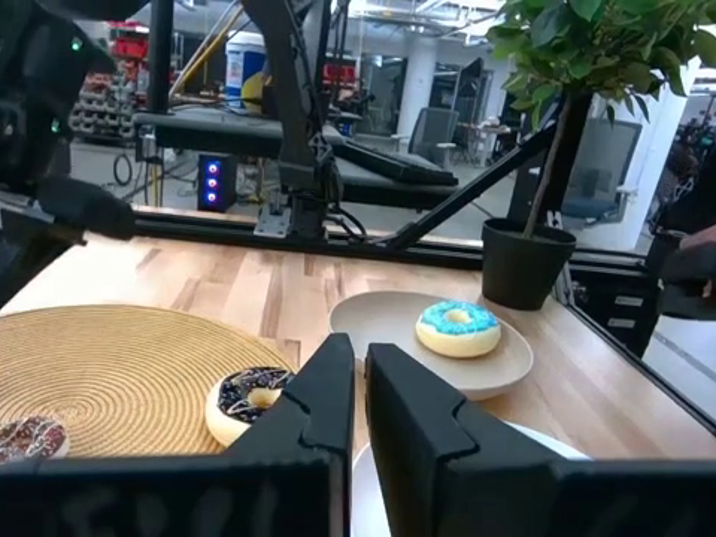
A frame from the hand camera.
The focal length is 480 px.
1. If someone said the camera shows the small blue donut at (484, 321) on the gripper's left, would you agree or disagree?
disagree
2. Suppose the small blue donut at (484, 321) gets towed away from the dark chocolate donut at (258, 378). Which side of the small blue donut at (484, 321) is at the front, right or left?
right
